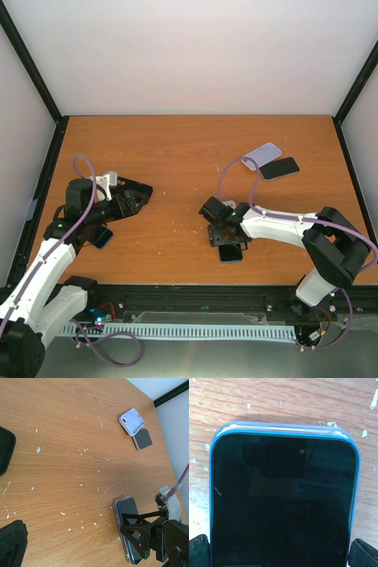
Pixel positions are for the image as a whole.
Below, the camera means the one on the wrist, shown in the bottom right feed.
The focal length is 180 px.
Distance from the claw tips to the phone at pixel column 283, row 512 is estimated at 2.0 centimetres.
